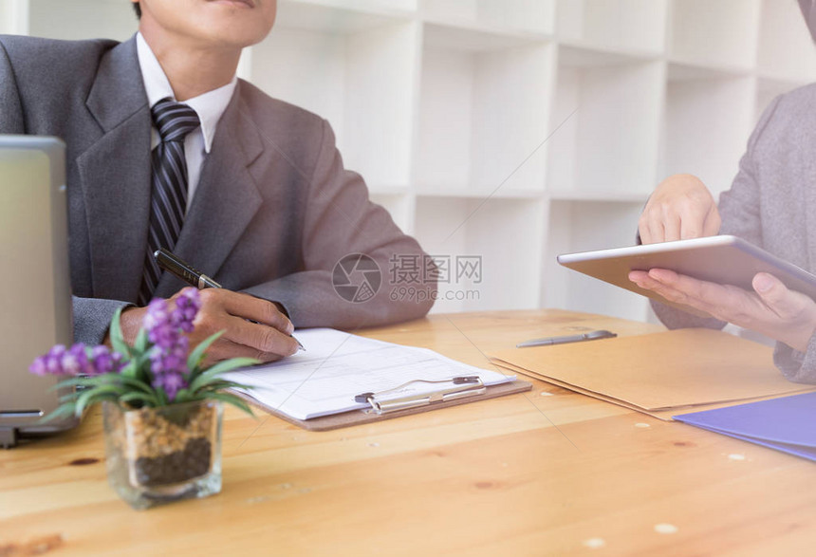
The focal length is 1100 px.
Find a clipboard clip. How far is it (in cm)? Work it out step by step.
Location: (424, 398)
Edges: (355, 401), (484, 384)
Apparent size = √((484 − 355)² + (401 − 384)²) = 130 px
Real size ≈ 10.2 cm
Distance from the camera = focal length × real size ÷ apparent size = 1100 × 10.2 ÷ 130 = 86.3 cm
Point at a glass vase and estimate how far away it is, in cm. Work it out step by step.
Location: (163, 452)
Edges: (106, 456), (220, 446)
Apparent size = √((220 − 106)² + (456 − 446)²) = 114 px
Real size ≈ 6.9 cm
Distance from the camera = focal length × real size ÷ apparent size = 1100 × 6.9 ÷ 114 = 66.6 cm
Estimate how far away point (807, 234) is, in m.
1.283
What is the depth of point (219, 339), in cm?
92.6
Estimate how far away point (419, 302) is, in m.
1.217
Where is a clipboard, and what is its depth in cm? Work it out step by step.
Location: (362, 382)
Edges: (231, 380), (530, 385)
Apparent size = √((530 − 231)² + (385 − 380)²) = 299 px
Real size ≈ 24.3 cm
Distance from the camera = focal length × real size ÷ apparent size = 1100 × 24.3 ÷ 299 = 89.4 cm
